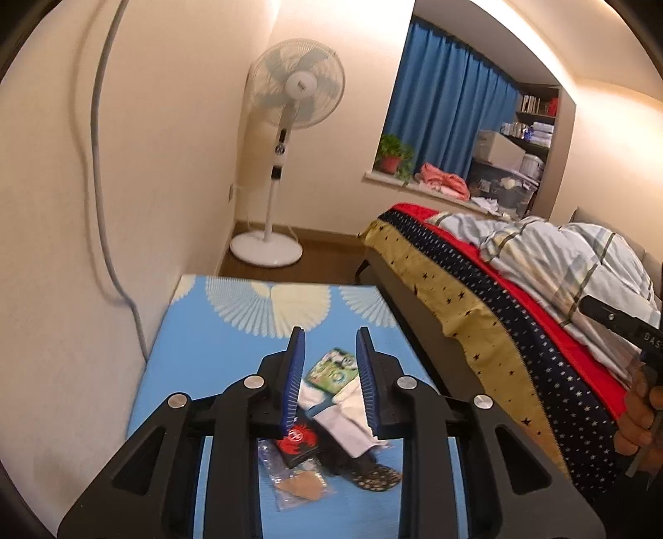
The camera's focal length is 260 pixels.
Query: How far do you reckon the spot at pixel (166, 336) is from the green printed wrapper at (331, 369)? Not visible? Then just say 'NOT_FOUND'.
Result: 27.4 cm
Query: Depth to the spot at pixel (497, 110), please.
Result: 194.1 cm
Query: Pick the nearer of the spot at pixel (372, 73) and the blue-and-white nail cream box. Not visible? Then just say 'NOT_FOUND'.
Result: NOT_FOUND
Query: Depth reading at the blue patterned table at (199, 357)? Not visible? Then just say 'NOT_FOUND'.
Result: 33.5 cm
Query: Locate the white standing fan with one point. Not visible? Then just say 'NOT_FOUND'.
Result: (286, 136)
Query: At which pixel can you see a bed, and how far away, in centimetres? Not visible? Then just say 'NOT_FOUND'.
Result: (517, 332), 45.0 cm
